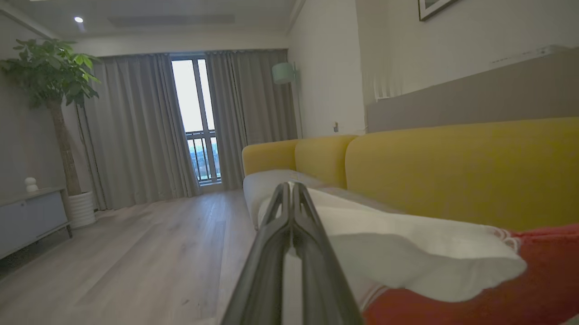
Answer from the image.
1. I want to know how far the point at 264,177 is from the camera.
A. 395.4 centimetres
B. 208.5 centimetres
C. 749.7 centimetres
B
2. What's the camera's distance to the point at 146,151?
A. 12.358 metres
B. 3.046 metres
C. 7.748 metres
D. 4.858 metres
B
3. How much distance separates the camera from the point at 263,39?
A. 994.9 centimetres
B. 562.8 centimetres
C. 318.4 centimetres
C
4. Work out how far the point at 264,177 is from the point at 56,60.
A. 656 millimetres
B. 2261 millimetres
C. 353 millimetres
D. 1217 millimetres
B
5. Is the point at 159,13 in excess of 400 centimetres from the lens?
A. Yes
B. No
B
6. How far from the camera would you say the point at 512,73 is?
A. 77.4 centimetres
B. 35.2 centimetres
A
